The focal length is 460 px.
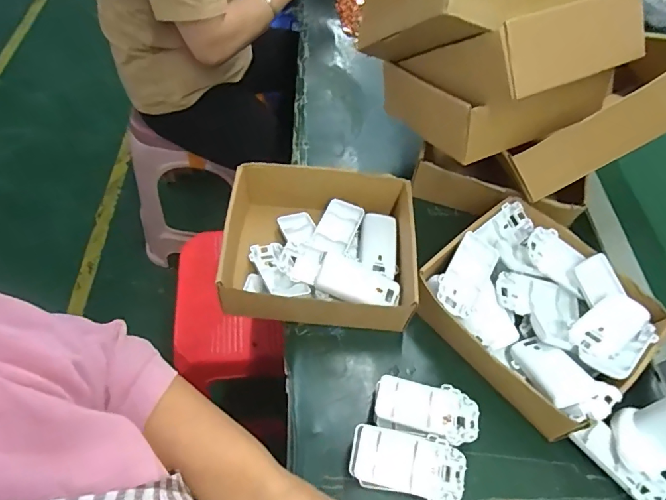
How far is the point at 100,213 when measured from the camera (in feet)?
4.93

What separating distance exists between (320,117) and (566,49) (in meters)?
0.38

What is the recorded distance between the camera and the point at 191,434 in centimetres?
35.7

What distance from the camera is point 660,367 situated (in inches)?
20.62

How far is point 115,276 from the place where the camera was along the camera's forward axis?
142.9 cm

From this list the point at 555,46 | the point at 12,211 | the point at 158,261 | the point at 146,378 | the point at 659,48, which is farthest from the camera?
the point at 12,211

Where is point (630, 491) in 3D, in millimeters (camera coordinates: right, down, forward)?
(275, 224, 437)

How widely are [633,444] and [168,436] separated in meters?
0.43

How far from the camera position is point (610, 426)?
0.47 meters

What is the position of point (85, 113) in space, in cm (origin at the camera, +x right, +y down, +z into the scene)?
(-88.3, -48.4, 161.9)

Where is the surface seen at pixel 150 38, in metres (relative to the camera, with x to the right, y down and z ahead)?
(-0.333, -0.386, 0.834)

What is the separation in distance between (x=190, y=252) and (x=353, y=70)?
1.417 feet

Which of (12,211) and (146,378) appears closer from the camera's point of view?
(146,378)

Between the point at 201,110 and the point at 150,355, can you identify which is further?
the point at 201,110

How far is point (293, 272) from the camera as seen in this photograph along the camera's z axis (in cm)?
52.4

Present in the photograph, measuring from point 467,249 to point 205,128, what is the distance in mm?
822

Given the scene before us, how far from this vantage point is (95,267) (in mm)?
1418

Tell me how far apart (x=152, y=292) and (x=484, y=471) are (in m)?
1.20

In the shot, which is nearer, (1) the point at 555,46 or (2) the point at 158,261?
(1) the point at 555,46

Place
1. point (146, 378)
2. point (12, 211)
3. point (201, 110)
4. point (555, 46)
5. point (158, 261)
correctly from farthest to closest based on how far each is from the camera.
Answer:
point (12, 211) → point (158, 261) → point (201, 110) → point (555, 46) → point (146, 378)

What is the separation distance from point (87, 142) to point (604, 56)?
64.66 inches

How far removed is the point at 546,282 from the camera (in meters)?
0.54

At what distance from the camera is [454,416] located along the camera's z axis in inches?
17.58
